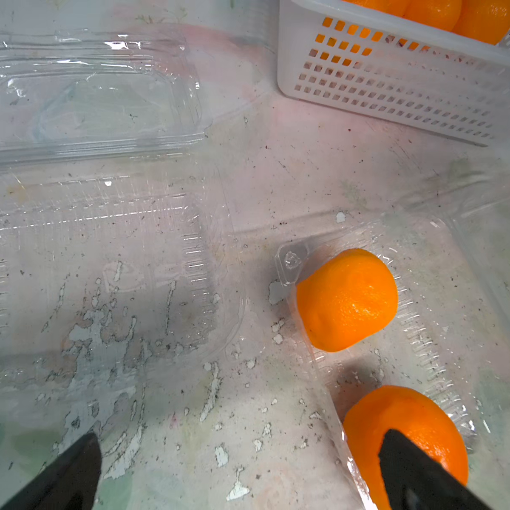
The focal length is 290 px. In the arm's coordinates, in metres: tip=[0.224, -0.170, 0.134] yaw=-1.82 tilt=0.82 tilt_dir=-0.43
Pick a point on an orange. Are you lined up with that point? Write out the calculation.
Orange: pixel (347, 296)
Where the gripper would land if it went straight down: (208, 402)
Offset right in the picture ≈ 0.082 m
Offset up in the picture ≈ 0.062 m
Picture right, in the arm's axes = (cos(yaw), sin(yaw)) = (cos(-1.82), sin(-1.82)) = (-0.247, -0.969)
Picture up, in the arm's axes = (-sin(yaw), cos(yaw)) = (0.969, -0.247)
Move = offset right * picture right + offset up * picture up = 0.082 * (-0.247, -0.969) + 0.062 * (0.969, -0.247) = (0.040, -0.095) m
Goal = tip + move = (0.224, -0.170) + (0.040, -0.095) = (0.264, -0.265) m
Distance to move = sqrt(0.040^2 + (-0.095)^2) = 0.103 m
Lined up (within 0.02 m)? 0.103 >= 0.02, so no
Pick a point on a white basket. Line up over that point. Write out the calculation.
White basket: pixel (361, 60)
Where the gripper would land if it went straight down: (208, 402)
Offset right in the picture ≈ 0.123 m
Offset up in the picture ≈ 0.270 m
Picture right, in the arm's axes = (cos(yaw), sin(yaw)) = (cos(-1.82), sin(-1.82)) = (-0.247, -0.969)
Picture up, in the arm's axes = (-sin(yaw), cos(yaw)) = (0.969, -0.247)
Move = offset right * picture right + offset up * picture up = 0.123 * (-0.247, -0.969) + 0.270 * (0.969, -0.247) = (0.231, -0.186) m
Goal = tip + move = (0.224, -0.170) + (0.231, -0.186) = (0.455, -0.356) m
Distance to move = sqrt(0.231^2 + (-0.186)^2) = 0.297 m
Lined up to begin with (within 0.02 m)? 0.297 >= 0.02, so no
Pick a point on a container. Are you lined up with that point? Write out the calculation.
Container: pixel (81, 92)
Where the gripper would land if it went straight down: (208, 402)
Offset right in the picture ≈ -0.130 m
Offset up in the picture ≈ 0.256 m
Picture right, in the arm's axes = (cos(yaw), sin(yaw)) = (cos(-1.82), sin(-1.82)) = (-0.247, -0.969)
Picture up, in the arm's axes = (-sin(yaw), cos(yaw)) = (0.969, -0.247)
Move = offset right * picture right + offset up * picture up = -0.130 * (-0.247, -0.969) + 0.256 * (0.969, -0.247) = (0.280, 0.063) m
Goal = tip + move = (0.224, -0.170) + (0.280, 0.063) = (0.504, -0.107) m
Distance to move = sqrt(0.280^2 + 0.063^2) = 0.287 m
Lined up (within 0.02 m)? 0.287 >= 0.02, so no
